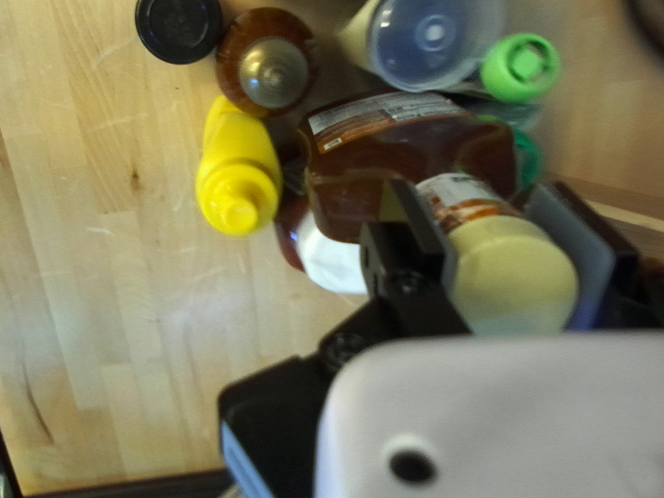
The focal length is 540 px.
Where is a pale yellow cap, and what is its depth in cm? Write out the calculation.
Pixel: (514, 293)
Edge pixels: (455, 277), (576, 273)
Span in the image = sqrt((576 - 455)**2 + (277 - 273)**2) = 121 px
Actual span ~ 3.0 cm
Depth = focal length * actual span / span in the image = 540 * 3.0 / 121 = 13.4 cm
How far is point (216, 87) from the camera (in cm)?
39.2
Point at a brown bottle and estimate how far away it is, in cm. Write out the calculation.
Pixel: (386, 135)
Edge pixels: (305, 184), (505, 124)
Span in the image = sqrt((505 - 305)**2 + (184 - 124)**2) = 209 px
Actual span ~ 7.9 cm
Depth = focal length * actual span / span in the image = 540 * 7.9 / 209 = 20.4 cm
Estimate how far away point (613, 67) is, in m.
0.40
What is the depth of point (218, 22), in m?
0.28
